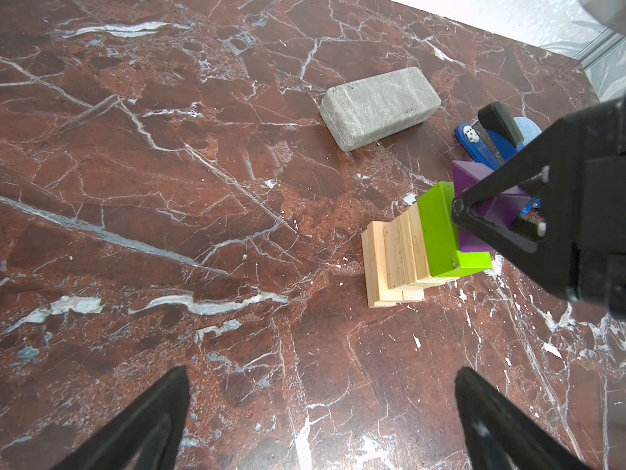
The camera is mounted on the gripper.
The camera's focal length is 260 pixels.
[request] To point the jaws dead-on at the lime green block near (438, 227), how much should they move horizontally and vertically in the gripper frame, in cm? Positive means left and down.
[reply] (-8.5, -0.5)
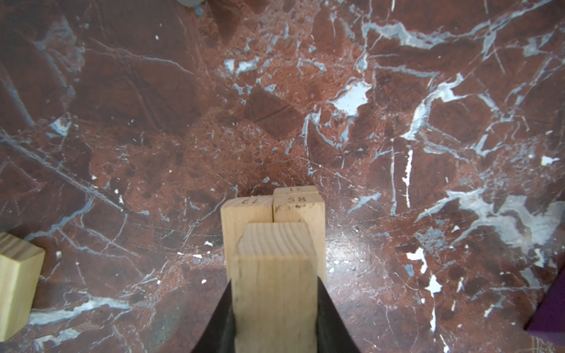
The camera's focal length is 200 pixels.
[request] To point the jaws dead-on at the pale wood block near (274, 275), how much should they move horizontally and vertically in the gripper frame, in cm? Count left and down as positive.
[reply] (0.2, -3.1)
